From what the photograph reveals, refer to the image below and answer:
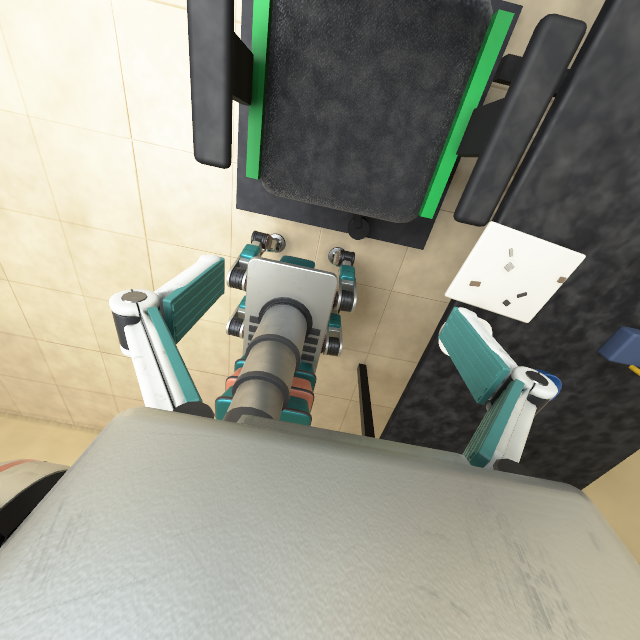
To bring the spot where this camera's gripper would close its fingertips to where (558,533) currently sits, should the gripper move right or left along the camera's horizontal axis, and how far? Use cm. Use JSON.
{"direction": "right", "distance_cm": 3.0}

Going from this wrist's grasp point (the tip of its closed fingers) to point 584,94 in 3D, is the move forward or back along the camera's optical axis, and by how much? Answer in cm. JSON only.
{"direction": "forward", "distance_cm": 29.2}

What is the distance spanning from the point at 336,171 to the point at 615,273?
0.733 metres

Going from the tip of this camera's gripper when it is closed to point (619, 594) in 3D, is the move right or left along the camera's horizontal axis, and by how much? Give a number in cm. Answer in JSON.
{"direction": "right", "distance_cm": 3.4}

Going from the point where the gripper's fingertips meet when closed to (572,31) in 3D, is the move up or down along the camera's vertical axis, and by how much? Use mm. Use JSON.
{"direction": "up", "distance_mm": 466}

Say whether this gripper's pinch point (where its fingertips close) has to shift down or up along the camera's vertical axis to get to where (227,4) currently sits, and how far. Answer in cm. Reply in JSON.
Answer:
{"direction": "up", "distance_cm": 52.8}

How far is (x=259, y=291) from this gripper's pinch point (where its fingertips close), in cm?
77.8

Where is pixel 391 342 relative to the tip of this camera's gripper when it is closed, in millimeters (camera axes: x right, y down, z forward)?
(434, 154, 1487)

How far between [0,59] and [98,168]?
1.482ft

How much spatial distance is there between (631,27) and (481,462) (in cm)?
75.1

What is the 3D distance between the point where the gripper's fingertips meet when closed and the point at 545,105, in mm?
647

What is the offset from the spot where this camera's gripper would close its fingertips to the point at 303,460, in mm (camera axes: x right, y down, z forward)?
(-14, 39, -124)

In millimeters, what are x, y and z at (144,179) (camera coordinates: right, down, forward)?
(-835, -669, 1269)

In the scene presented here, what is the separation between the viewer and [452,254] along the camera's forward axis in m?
1.352

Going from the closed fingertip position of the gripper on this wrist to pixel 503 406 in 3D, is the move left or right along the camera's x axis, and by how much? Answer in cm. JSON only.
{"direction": "right", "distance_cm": 5.6}

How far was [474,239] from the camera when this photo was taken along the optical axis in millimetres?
1307

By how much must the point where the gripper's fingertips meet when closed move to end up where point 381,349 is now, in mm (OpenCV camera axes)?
(379, 201, 1520)

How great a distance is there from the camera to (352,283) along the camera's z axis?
1027mm

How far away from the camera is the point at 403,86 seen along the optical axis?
0.671m

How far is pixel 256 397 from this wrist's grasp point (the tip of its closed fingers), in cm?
47.6
